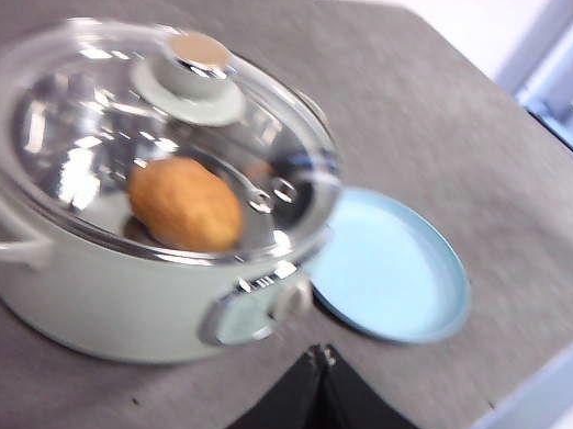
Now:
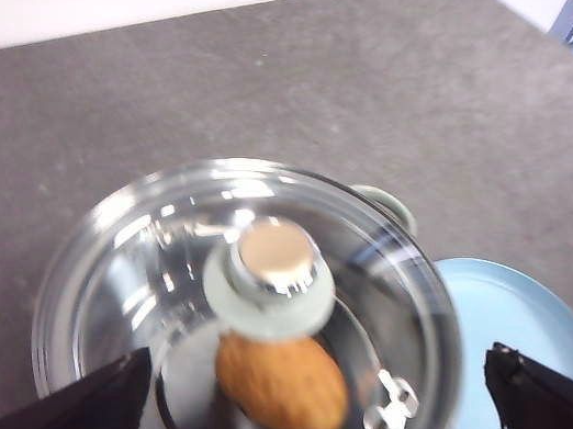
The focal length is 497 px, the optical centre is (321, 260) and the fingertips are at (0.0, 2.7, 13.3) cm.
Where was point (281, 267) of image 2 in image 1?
[201, 61]
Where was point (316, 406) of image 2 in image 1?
[213, 217]
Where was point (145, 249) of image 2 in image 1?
[92, 65]
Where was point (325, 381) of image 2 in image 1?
[224, 203]
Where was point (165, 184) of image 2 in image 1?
[122, 27]
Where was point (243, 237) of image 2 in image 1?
[174, 37]
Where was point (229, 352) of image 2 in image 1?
[145, 172]
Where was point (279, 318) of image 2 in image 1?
[192, 108]
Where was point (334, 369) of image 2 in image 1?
[233, 199]
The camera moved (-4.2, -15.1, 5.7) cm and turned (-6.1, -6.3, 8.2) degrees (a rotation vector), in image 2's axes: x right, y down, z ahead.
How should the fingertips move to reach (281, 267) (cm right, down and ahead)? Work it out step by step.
In image 1: (201, 61)
Lens distortion: small
With the camera's turn undone = (201, 61) rotated by (6.1, 6.3, -8.2) degrees = (222, 19)
Disparity in y = 19 - 267 = -248 px
Pixels from centre = 19 - 260 = -241 px
Depth = (focal length × move down - pixels from centre × move ahead) / disparity = (497 × (-15.1) - (-241) × 5.7) / (-248) = (-7504.7 - (-1373.7)) / (-248) = -6131 / (-248) = 24.7 cm
Right of the camera = (x - centre x) × depth / focal length = (281 - 321) × 24.7 / 497 = -2.0 cm
Down from the camera = (y - centre y) × depth / focal length = (267 - 260) × 24.7 / 497 = 0.3 cm
From the fingertips = (right, down, depth) - fingertips = (-2.0, 0.3, 24.7) - (0.0, 2.7, 13.3) = (-2.0, -2.4, 11.4) cm
Would closing now pinch that exact spot? no
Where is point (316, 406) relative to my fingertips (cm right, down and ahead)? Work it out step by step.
In image 1: (213, 217)
Lens distortion: small
With the camera's turn undone = (213, 217) rotated by (6.1, 6.3, -8.2) degrees = (259, 176)
Disparity in y = 176 - 406 = -230 px
Pixels from centre = 176 - 260 = -84 px
Depth = (focal length × move down - pixels from centre × move ahead) / disparity = (497 × (-15.1) - (-84) × 5.7) / (-230) = (-7504.7 - (-478.8)) / (-230) = -7025.9 / (-230) = 30.5 cm
Right of the camera = (x - centre x) × depth / focal length = (316 - 321) × 30.5 / 497 = -0.3 cm
Down from the camera = (y - centre y) × depth / focal length = (406 - 260) × 30.5 / 497 = 9.0 cm
From the fingertips = (right, down, depth) - fingertips = (-0.3, 9.0, 30.5) - (0.0, 2.7, 13.3) = (-0.3, 6.3, 17.2) cm
Would closing now pinch that exact spot? no
